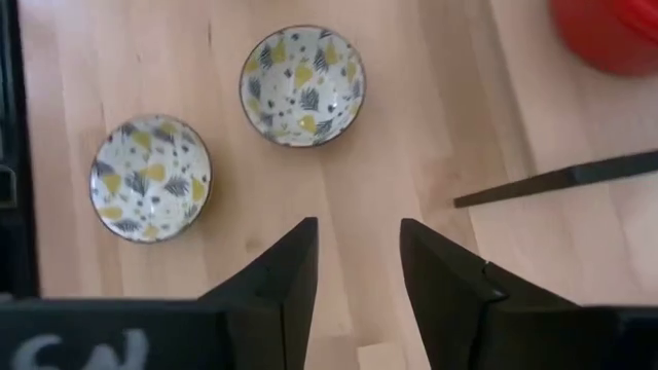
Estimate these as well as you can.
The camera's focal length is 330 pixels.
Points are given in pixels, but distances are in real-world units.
**Report the point-to-point distance between the spot at (132, 71) and the spot at (194, 21). Round it.**
10 cm

**Checking: how far is the spot at (285, 349) from my camera right now? Round it.**
6 cm

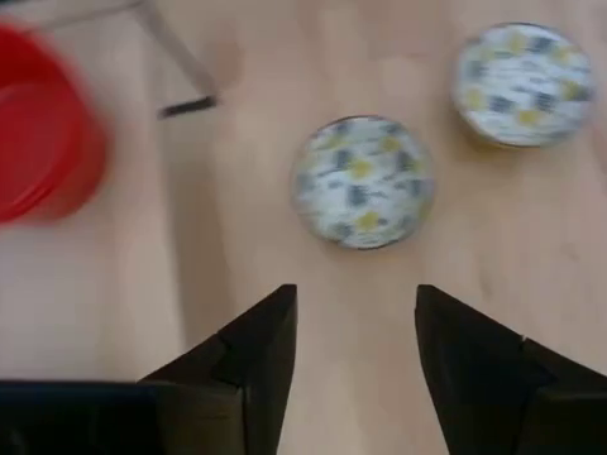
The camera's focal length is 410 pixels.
**Report the point-to-point distance between the spot at (419, 80) and the spot at (226, 372). Round it.**
43 cm

**Checking: how far is the spot at (457, 229) from my camera right now? Round it.**
40 cm

